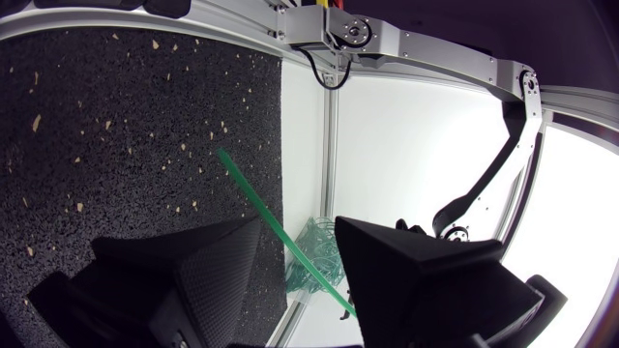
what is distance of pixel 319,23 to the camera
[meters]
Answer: Measured from the camera, pixel 319,23 is 0.248 meters away.
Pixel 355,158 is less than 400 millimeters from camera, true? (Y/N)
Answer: N
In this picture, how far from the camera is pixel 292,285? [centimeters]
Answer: Pixel 292,285 appears at a camera distance of 47.9 centimeters.
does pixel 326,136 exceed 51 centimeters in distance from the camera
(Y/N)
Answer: Y
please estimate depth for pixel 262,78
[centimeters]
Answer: Along the camera's viewing axis, pixel 262,78 is 28.4 centimeters out.
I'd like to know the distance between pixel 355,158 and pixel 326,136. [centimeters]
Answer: As the crow flies, pixel 355,158 to pixel 326,136 is 12.6 centimeters.
